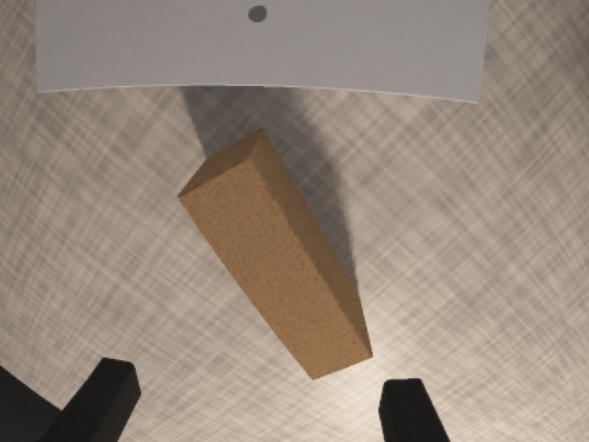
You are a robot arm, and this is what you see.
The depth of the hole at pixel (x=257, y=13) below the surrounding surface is 4 mm.
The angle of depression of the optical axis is 65°.
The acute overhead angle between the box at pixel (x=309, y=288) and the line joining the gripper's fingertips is 60°.
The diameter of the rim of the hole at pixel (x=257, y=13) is 6 mm.
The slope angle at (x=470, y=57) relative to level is 0°.
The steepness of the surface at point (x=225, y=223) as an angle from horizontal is 0°.
